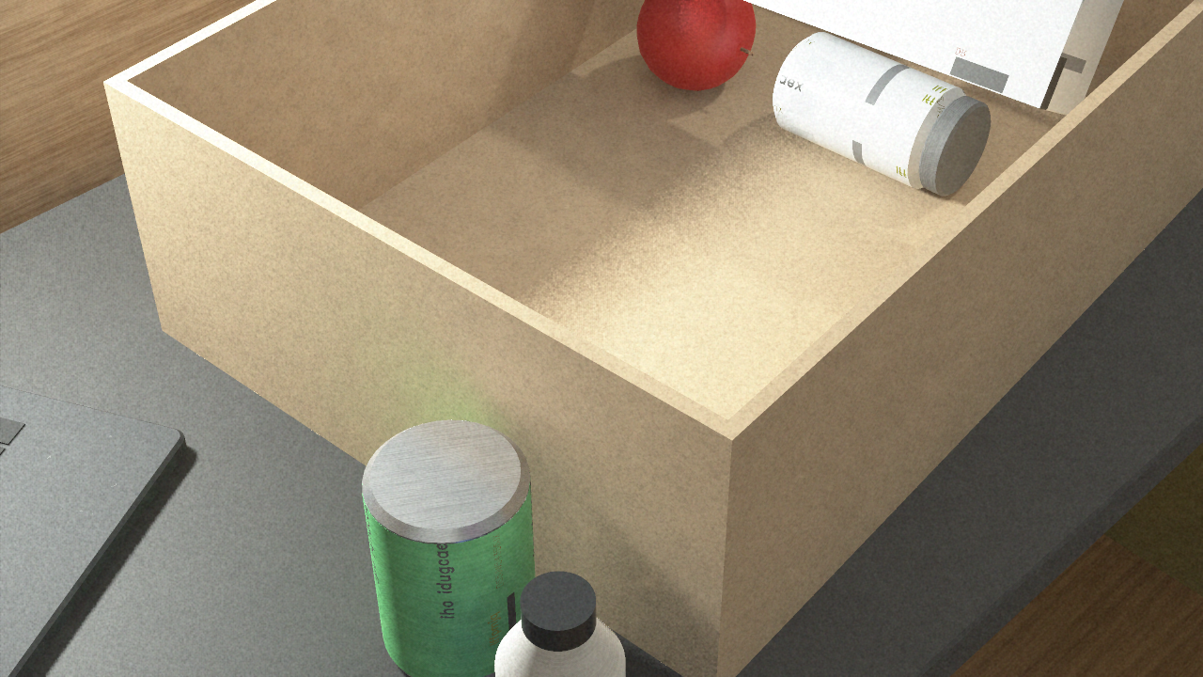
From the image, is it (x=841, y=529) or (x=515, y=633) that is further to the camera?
(x=841, y=529)

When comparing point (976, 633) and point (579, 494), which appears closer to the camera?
point (579, 494)

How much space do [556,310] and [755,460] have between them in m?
0.306

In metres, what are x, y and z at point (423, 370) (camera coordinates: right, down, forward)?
(-0.085, 0.015, 0.813)

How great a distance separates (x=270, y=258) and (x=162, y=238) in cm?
10.0

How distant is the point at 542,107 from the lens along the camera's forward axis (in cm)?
114.7

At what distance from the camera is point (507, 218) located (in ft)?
3.472

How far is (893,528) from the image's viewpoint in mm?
872

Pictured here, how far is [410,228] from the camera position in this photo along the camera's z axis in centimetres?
105.2

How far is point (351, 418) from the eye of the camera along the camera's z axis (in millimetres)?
889

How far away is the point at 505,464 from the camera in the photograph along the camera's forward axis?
75.5 centimetres

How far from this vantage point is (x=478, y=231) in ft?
3.440

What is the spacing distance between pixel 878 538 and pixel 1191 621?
84.3 centimetres

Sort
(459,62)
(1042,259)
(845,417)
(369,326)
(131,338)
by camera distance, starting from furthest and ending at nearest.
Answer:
(459,62) > (131,338) > (1042,259) > (369,326) > (845,417)

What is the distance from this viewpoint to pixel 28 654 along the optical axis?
0.802 meters

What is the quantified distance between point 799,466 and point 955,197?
377mm

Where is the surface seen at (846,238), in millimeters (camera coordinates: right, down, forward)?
(149, -61, 1042)
